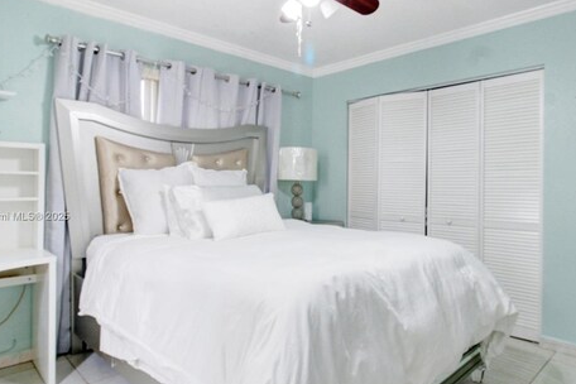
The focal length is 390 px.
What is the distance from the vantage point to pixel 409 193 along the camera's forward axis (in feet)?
12.2

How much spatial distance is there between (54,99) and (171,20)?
1.13m

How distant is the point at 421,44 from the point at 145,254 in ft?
9.94

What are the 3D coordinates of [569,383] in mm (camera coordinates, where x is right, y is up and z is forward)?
(1751, -1190, 2240)

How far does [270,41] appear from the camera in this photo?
372 centimetres

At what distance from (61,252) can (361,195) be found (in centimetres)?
276

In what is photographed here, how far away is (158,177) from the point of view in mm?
2865

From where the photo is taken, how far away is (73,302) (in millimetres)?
2758

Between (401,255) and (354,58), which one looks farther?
(354,58)

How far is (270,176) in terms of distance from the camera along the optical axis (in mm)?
3963

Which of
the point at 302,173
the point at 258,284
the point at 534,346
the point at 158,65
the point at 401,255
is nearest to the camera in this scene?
the point at 258,284

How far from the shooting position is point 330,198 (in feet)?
14.7

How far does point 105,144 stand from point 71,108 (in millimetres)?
307

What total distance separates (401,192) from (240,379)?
2914mm

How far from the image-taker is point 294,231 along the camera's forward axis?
2648 millimetres

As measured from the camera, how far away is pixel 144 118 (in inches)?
130

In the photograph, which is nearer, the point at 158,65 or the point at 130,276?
the point at 130,276

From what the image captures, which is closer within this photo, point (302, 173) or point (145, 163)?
point (145, 163)

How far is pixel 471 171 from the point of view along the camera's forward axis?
327 centimetres

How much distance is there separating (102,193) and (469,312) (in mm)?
2511

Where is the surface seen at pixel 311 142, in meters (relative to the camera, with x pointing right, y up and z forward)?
(0.29, 0.58, 4.65)

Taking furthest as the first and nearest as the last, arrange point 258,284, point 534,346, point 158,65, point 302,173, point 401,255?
1. point 302,173
2. point 158,65
3. point 534,346
4. point 401,255
5. point 258,284

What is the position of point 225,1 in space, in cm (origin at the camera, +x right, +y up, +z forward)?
(-44, 138, 296)
